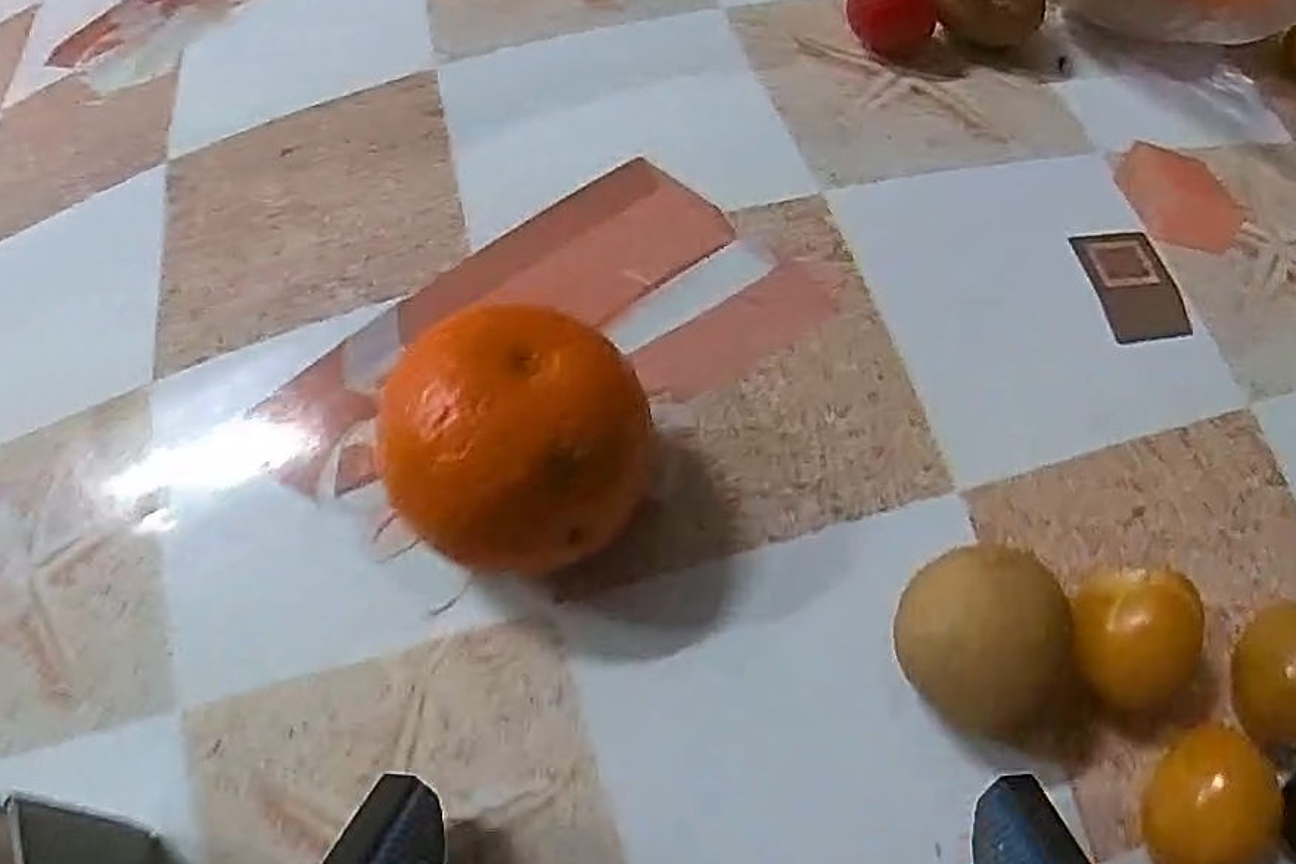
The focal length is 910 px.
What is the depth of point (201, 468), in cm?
14.1
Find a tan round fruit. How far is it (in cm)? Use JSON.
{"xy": [979, 622], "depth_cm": 11.2}
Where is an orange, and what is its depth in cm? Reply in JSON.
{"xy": [513, 416], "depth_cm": 11.2}
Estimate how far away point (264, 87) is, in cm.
17.3
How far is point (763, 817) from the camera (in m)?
0.12
